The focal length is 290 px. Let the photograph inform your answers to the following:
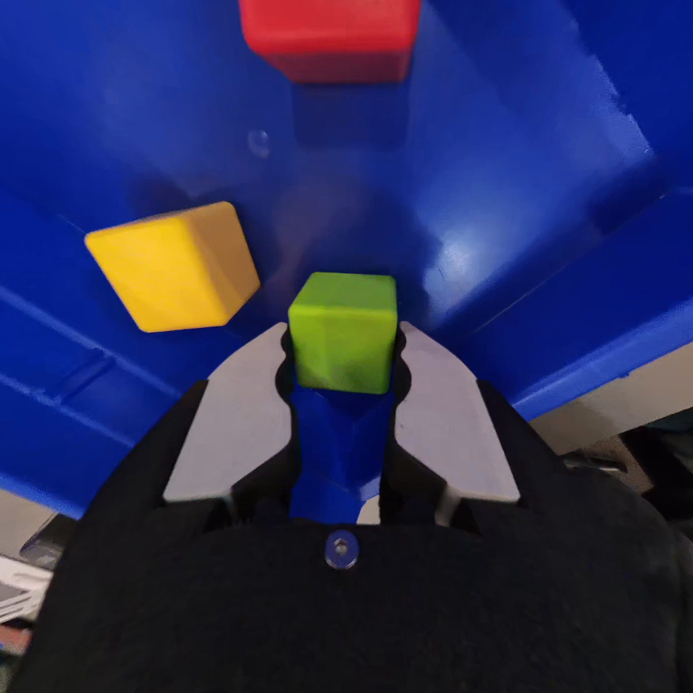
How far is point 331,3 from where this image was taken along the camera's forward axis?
2.55 inches

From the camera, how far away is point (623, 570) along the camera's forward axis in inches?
7.55

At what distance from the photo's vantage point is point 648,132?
99 mm

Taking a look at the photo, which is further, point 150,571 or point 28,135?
point 28,135

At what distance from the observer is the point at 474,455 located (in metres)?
0.069

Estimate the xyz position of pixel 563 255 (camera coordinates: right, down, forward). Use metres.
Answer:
(0.095, -0.040, 0.127)

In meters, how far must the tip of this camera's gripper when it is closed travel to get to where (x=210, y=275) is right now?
0.063

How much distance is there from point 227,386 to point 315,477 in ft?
0.294

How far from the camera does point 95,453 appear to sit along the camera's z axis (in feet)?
0.348

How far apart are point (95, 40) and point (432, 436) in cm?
17.9

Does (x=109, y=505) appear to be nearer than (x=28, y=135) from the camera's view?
Yes

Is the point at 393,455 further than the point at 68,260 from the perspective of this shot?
No

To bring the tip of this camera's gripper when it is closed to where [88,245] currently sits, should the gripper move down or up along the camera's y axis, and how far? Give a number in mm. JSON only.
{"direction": "up", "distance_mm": 27}

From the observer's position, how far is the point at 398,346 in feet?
0.404

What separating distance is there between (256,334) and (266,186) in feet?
0.256

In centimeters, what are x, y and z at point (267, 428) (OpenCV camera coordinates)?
(-2.1, 2.1, 7.5)

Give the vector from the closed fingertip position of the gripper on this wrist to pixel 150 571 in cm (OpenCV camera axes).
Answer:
(-3.0, 4.6, -9.6)

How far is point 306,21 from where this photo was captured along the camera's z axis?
6.7cm

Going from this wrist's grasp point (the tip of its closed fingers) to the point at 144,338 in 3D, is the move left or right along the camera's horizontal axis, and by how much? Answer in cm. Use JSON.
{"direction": "left", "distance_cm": 9.4}

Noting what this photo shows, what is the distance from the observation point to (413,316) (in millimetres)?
152

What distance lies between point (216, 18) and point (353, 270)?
99 mm

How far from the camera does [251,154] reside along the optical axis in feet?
0.394

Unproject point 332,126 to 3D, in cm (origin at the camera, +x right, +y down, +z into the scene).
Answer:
(-0.5, -8.5, 11.2)

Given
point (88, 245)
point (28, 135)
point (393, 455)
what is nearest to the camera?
point (393, 455)

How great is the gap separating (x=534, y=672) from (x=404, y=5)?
120 millimetres

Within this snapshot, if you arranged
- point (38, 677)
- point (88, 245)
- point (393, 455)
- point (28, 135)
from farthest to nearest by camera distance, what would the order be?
point (28, 135) > point (88, 245) > point (393, 455) > point (38, 677)

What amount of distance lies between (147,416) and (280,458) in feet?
0.284
